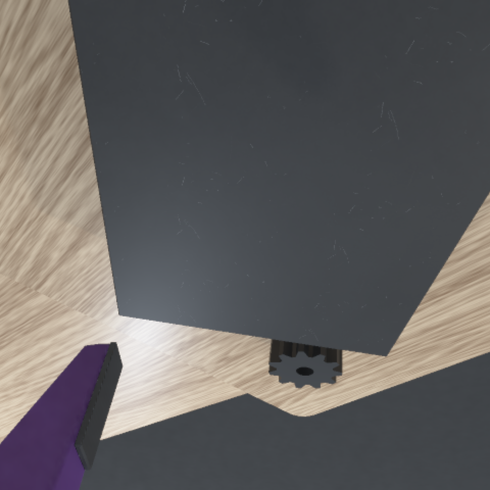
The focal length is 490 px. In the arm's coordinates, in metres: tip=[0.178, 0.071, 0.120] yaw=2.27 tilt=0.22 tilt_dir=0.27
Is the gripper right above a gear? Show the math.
Gear: at (304, 363)
Going straight down, the gripper lands at: (316, 210)
Error right in the picture ≈ 0.002 m
Error up in the picture ≈ -0.133 m
Picture right, in the arm's axes = (cos(yaw), sin(yaw)) = (cos(2.27), sin(2.27)) = (-0.644, 0.765)
Picture up, in the arm's axes = (-sin(yaw), cos(yaw)) = (-0.765, -0.644)
Move = error right · picture right + error up · picture up = 0.002 · (-0.644, 0.765) + (-0.133) · (-0.765, -0.644) = (0.100, 0.087) m
New position = tip + move = (0.178, 0.071) + (0.100, 0.087) = (0.278, 0.158) m
Length of the move = √(0.100² + 0.087²) = 0.133 m
Lined up (within 0.02 m)? 0.133 ≥ 0.02, so no
